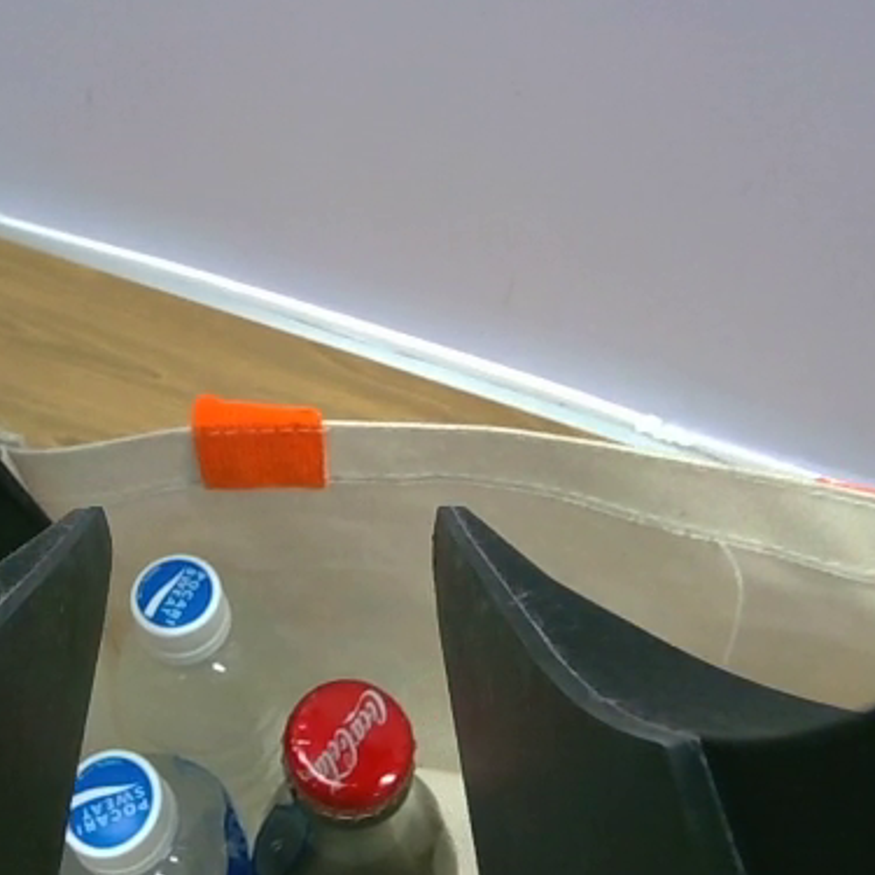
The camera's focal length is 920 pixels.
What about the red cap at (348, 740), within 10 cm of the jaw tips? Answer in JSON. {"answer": true}
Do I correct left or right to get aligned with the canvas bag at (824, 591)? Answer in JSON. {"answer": "right"}
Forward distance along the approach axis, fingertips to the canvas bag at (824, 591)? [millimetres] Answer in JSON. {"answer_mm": 49}
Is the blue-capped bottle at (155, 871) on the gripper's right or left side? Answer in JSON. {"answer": "left"}
